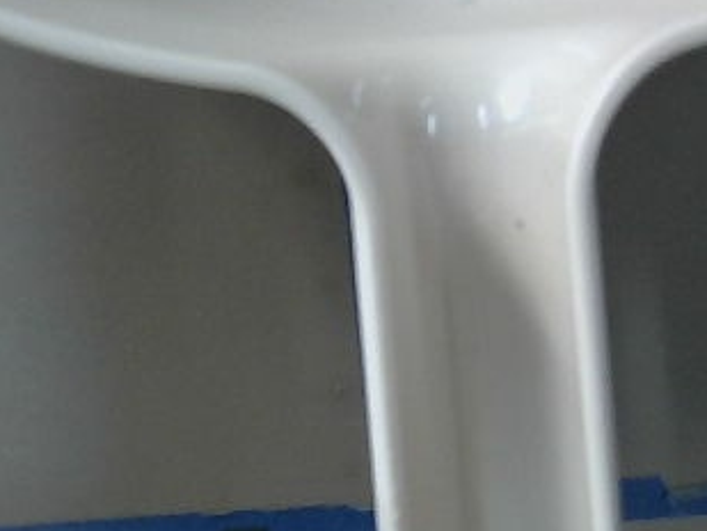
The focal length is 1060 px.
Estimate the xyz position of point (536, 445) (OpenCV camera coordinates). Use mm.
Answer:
(25, 24, 141)

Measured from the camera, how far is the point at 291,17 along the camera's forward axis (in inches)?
6.80

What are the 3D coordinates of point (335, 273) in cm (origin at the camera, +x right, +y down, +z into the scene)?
(-0.3, 0.2, 20.0)

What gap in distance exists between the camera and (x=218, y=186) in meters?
0.198

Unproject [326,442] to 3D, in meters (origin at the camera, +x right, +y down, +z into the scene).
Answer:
(-0.005, 0.035, 0.206)

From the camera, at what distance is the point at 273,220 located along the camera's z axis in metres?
0.199

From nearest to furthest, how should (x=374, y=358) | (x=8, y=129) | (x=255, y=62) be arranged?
(x=374, y=358) → (x=255, y=62) → (x=8, y=129)

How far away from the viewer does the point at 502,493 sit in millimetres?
143

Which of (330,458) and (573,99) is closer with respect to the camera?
(573,99)

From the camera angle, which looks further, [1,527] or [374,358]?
[1,527]

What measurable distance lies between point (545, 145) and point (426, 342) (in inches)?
1.22

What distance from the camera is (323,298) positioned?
20.1cm

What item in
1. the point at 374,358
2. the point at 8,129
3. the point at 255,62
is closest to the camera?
the point at 374,358

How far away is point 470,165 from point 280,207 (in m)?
0.060

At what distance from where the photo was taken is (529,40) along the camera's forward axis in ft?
0.488

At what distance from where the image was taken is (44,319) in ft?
0.673

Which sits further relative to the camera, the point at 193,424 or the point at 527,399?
the point at 193,424

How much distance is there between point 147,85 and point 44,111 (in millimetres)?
20

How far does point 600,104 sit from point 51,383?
122 millimetres

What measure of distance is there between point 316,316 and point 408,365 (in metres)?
0.063

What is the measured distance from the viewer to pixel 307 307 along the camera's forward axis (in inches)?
7.92

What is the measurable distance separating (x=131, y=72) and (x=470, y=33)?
0.070m

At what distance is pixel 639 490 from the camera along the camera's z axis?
0.203 meters
